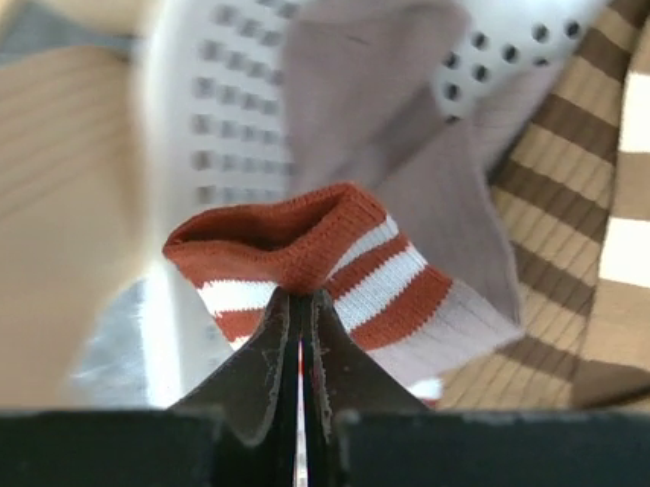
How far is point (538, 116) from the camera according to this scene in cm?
19.8

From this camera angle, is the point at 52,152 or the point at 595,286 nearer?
the point at 52,152

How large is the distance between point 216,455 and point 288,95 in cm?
19.4

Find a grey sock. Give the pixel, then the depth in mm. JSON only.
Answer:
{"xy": [448, 204], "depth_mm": 205}

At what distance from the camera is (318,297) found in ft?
0.444

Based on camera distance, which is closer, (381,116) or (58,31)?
(381,116)

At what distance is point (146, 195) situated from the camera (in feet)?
0.583

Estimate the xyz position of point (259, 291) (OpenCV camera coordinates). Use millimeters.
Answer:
(-16, 11, 144)

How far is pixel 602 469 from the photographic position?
3.3cm

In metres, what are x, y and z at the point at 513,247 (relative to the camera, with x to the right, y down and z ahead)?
(0.065, 0.001, 0.207)

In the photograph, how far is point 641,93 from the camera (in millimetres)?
187

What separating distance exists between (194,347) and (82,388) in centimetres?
15.6

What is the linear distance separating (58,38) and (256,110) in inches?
5.68

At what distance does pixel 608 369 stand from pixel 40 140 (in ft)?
0.648

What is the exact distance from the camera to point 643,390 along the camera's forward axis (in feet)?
0.680

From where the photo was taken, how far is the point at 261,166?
21.7 cm

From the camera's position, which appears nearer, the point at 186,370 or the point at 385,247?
the point at 385,247

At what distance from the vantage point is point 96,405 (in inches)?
12.32
